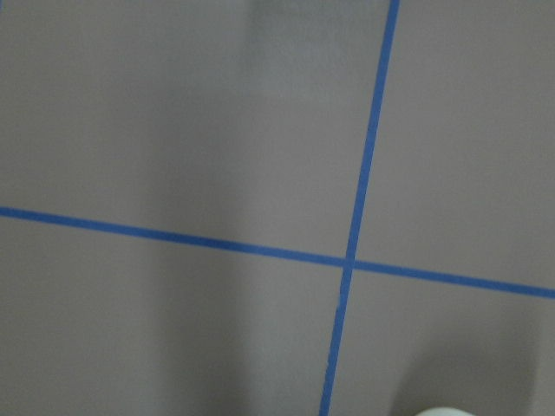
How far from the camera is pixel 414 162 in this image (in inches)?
16.29

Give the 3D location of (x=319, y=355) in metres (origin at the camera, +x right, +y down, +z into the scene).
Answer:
(0.043, 0.157, 0.421)

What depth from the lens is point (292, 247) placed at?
41.6cm

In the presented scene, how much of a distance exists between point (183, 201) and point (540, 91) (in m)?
0.385

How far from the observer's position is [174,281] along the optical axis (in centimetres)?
41.6

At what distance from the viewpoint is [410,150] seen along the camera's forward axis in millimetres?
413

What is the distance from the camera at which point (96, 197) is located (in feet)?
1.353

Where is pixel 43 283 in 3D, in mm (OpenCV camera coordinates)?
(-244, 80, 415)

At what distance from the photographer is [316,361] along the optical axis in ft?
1.382

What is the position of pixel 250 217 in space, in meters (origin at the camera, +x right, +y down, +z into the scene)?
(-0.029, 0.012, 0.415)

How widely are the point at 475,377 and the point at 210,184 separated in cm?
34.6

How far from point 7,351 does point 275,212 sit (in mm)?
316

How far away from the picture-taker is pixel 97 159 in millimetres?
411

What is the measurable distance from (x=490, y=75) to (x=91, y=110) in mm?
410

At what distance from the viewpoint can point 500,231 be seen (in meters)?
0.417

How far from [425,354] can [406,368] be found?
0.083 feet

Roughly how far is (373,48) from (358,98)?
5.3 centimetres

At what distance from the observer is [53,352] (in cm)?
41.8
